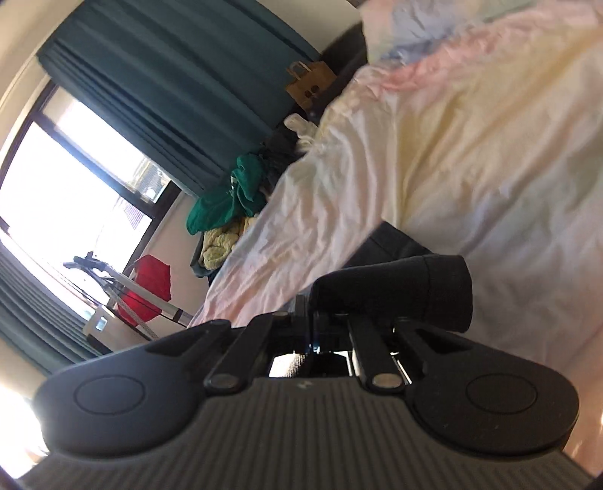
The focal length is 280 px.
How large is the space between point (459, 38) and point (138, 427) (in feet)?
2.185

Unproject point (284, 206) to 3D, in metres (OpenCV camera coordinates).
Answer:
(-0.045, -0.054, 0.551)

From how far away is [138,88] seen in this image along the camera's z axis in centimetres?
124.5

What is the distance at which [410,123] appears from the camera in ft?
1.292

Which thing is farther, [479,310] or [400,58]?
[400,58]

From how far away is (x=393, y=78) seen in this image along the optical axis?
1.745ft

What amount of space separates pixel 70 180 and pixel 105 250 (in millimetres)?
560

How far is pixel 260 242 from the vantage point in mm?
549

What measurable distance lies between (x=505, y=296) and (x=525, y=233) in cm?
5.5

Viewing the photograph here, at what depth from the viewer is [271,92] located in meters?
1.559

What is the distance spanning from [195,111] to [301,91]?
24.17 inches

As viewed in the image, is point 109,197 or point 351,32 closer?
point 351,32

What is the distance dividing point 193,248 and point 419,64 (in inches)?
61.71

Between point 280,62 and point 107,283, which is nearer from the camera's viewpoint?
point 107,283

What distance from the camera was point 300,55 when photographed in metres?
1.574

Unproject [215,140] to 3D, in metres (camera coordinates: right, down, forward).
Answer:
(-0.529, -0.538, 1.485)

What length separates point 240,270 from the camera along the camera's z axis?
55.2cm

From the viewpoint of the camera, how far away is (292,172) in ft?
1.927

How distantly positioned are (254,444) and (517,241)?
0.222 m

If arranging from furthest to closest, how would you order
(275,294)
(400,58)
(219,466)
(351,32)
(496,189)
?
(351,32), (400,58), (275,294), (496,189), (219,466)

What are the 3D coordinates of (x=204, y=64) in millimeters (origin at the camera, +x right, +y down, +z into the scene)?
(-616, -1012, 1370)

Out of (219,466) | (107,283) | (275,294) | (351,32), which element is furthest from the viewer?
(351,32)

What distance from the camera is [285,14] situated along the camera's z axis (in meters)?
1.385
